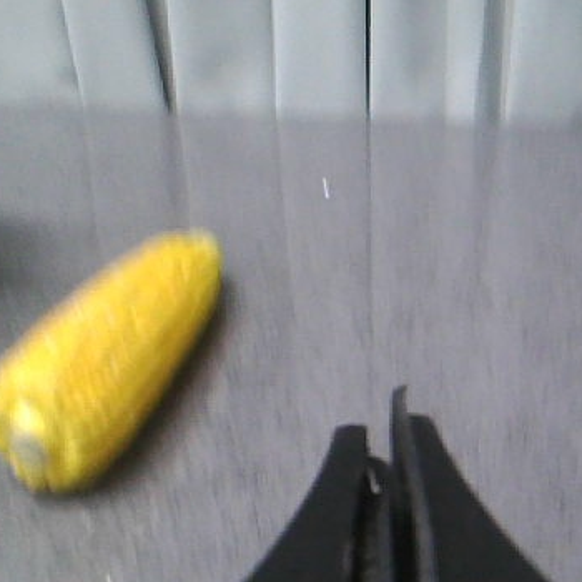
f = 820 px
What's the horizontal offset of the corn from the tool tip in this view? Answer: Left by 4.4 in
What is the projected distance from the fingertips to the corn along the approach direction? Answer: About 6.2 in
